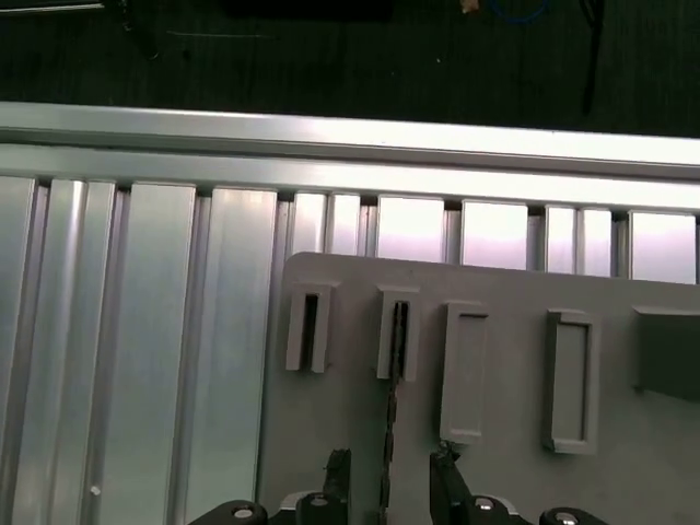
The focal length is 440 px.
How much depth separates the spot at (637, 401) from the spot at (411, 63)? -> 82.2 centimetres
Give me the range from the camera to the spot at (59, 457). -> 19.5 centimetres
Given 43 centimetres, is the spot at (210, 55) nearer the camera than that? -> no
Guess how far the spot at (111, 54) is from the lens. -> 103.6 centimetres
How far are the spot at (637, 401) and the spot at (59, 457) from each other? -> 26.2 centimetres
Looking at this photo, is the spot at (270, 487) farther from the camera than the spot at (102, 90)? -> no
